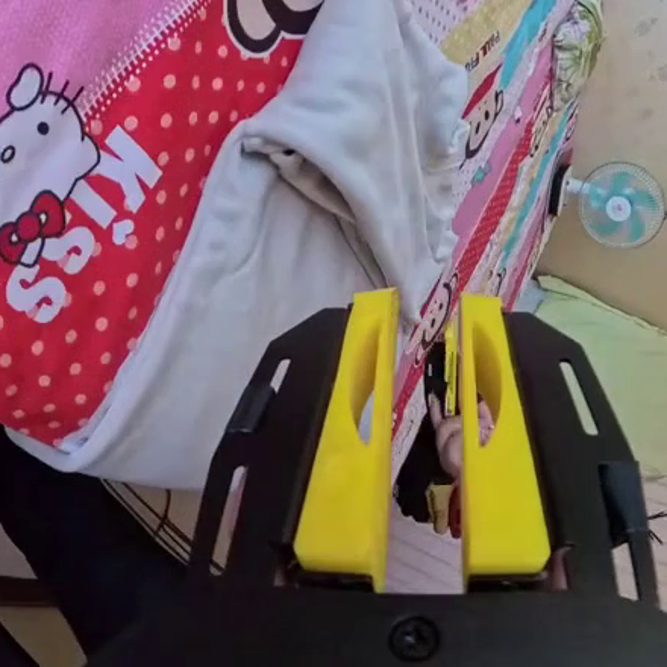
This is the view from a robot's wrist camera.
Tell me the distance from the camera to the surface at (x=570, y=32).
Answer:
around 791 millimeters
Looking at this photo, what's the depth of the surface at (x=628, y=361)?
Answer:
around 1997 millimeters
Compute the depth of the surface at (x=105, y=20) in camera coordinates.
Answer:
around 156 millimeters
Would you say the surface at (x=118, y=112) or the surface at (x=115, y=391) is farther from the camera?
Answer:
the surface at (x=115, y=391)
